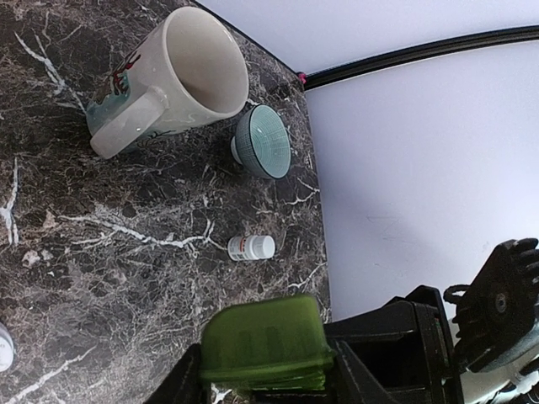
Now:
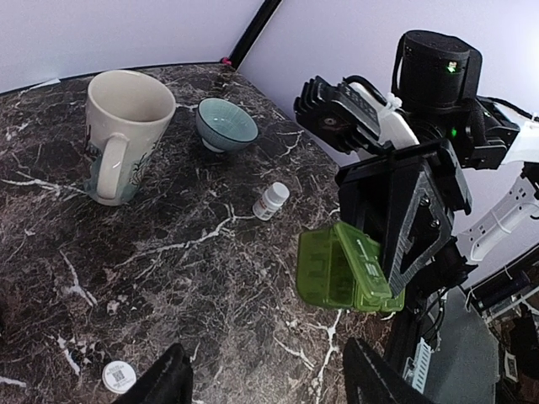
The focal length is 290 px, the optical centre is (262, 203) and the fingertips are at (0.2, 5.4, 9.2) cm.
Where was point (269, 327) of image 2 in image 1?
[169, 366]
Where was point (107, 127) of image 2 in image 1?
[156, 75]
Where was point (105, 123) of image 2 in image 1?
[158, 68]
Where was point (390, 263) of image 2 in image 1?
out of view
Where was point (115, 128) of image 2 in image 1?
[164, 84]
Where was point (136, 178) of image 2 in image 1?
[144, 142]
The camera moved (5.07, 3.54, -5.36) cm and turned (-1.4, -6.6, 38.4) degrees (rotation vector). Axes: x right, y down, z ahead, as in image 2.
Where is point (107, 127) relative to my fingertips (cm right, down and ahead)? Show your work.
Same point in image 1: (156, 75)
Lens distortion: too large to triangulate
Depth ~ 22.5 cm
Right of the camera ~ -13.7 cm
Down from the camera ~ -6.7 cm
From the fingertips = (right, down, depth) - fingertips = (-13.7, -6.7, 22.5) - (0.2, 5.4, 9.2) = (-13.9, -12.1, 13.3) cm
Between the fingers? no
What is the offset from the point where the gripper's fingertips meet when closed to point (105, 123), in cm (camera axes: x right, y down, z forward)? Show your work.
Same point in image 1: (158, 68)
Lens distortion: too large to triangulate
Depth ~ 22.2 cm
Right of the camera ~ -13.7 cm
Down from the camera ~ -7.0 cm
From the fingertips = (right, down, depth) - fingertips = (-13.7, -7.0, 22.2) - (0.2, 5.4, 9.2) = (-13.9, -12.4, 13.0) cm
Between the fingers? no
